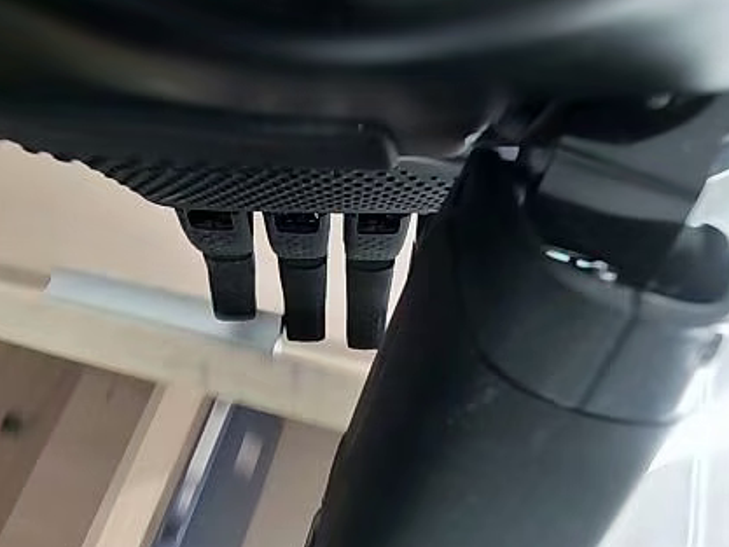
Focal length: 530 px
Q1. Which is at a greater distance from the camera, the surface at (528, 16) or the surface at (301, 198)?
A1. The surface at (301, 198)

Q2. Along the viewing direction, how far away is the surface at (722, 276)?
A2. 2.2 inches

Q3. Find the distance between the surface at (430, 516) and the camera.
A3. 2.4 inches

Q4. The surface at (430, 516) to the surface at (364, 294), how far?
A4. 3.9 inches

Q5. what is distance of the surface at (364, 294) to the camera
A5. 6.2 inches

